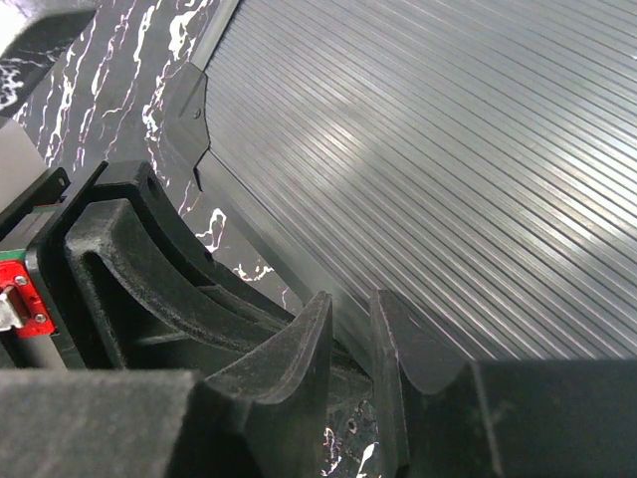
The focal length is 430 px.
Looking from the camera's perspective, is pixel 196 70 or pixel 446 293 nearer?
pixel 446 293

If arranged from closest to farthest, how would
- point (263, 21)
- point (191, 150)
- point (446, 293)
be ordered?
1. point (446, 293)
2. point (263, 21)
3. point (191, 150)

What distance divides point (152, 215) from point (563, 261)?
12.2cm

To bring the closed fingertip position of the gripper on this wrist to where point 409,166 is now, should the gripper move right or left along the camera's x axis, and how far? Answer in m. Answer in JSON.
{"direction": "right", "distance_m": 0.020}

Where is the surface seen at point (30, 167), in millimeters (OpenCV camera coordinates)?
(-78, -19, 124)

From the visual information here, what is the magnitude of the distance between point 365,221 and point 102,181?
0.085m

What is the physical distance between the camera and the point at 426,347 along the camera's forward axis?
3.60 inches

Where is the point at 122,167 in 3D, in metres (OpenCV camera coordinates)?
(-0.059, -0.022, 0.138)

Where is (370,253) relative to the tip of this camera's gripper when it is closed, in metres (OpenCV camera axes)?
(0.008, -0.015, 0.008)

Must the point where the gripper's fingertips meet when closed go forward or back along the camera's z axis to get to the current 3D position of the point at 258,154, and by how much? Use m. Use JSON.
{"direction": "forward", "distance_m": 0.042}

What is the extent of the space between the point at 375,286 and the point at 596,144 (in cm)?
8.3

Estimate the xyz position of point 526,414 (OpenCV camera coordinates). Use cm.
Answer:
(1.9, 1.6, 3.7)

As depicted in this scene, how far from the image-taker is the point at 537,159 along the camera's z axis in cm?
12.5

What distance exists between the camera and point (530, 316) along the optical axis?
12.4 centimetres

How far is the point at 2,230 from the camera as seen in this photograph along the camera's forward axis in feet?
0.345

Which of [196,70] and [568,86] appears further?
[196,70]

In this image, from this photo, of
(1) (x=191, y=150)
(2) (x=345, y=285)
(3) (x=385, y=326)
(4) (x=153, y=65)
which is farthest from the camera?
(4) (x=153, y=65)

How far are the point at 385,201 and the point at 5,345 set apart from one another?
113 mm

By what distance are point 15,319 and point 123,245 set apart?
2.6 cm

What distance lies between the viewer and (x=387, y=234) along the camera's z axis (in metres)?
0.153

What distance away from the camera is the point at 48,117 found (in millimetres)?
520

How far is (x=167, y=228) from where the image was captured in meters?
0.139

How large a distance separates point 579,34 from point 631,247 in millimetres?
64

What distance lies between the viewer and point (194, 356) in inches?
5.09

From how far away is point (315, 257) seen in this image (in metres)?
0.171

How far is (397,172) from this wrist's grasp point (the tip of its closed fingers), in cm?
4.7

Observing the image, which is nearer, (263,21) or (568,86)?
(568,86)
